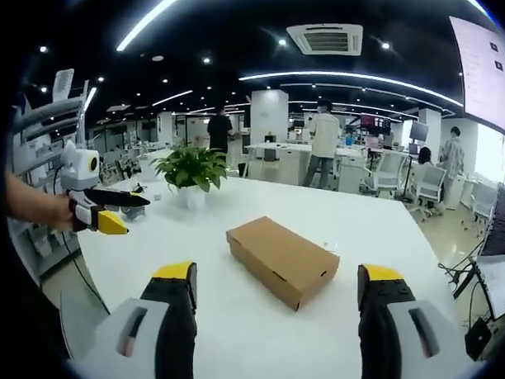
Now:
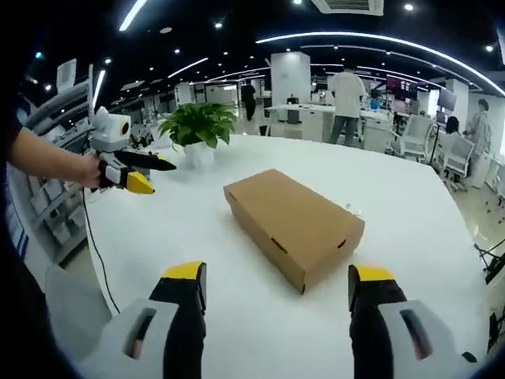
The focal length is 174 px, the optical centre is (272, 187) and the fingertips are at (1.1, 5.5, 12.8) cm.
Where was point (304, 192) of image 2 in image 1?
[293, 236]
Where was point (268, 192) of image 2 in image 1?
[264, 237]
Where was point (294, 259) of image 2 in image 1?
[292, 284]
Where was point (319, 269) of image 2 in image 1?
[309, 291]
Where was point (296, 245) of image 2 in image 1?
[292, 275]
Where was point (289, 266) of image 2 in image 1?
[285, 292]
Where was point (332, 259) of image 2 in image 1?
[317, 284]
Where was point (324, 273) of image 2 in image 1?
[312, 295]
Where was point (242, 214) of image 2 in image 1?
[244, 254]
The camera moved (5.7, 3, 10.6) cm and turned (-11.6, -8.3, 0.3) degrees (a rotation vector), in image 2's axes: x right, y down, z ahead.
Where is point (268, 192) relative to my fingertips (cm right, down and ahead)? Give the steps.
In image 1: (264, 237)
Lens distortion: small
With the camera's turn undone = (264, 237) rotated by (11.6, 8.3, -0.3) degrees = (289, 201)
Parallax in x = 289 − 268 = 21 px
Pixels from centre = 289 − 272 = 17 px
Depth = (focal length × move right − pixels from centre × move ahead) ÷ parallax = (174 × 5.7 − 17 × 10.6) ÷ 21 = (991.8 − 180.2) ÷ 21 = 811.6 ÷ 21 = 38.6 cm
Right of the camera = (x − centre x) × depth ÷ focal length = (268 − 272) × 38.6 ÷ 174 = -0.9 cm
Down from the camera = (y − centre y) × depth ÷ focal length = (192 − 187) × 38.6 ÷ 174 = 1.1 cm
From the fingertips = (right, down, depth) − fingertips = (-0.9, 1.1, 38.6) − (1.1, 5.5, 12.8) = (-2.0, -4.4, 25.8) cm
Would the fingertips close on that exact spot? no
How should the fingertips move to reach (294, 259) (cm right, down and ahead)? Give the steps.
In image 1: (292, 284)
Lens distortion: significant, but it mostly cancels in the depth
With the camera's turn undone = (292, 284) rotated by (11.6, 8.3, -0.3) degrees = (316, 244)
Parallax in x = 316 − 294 = 22 px
Pixels from centre = 316 − 272 = 44 px
Depth = (focal length × move right − pixels from centre × move ahead) ÷ parallax = (174 × 5.7 − 44 × 10.6) ÷ 22 = (991.8 − 466.4) ÷ 22 = 525.4 ÷ 22 = 23.9 cm
Right of the camera ≈ 3.4 cm
Down from the camera ≈ 10.6 cm
From the fingertips = (right, down, depth) − fingertips = (3.4, 10.6, 23.9) − (1.1, 5.5, 12.8) = (2.3, 5.1, 11.1) cm
Would the fingertips close on that exact spot? no
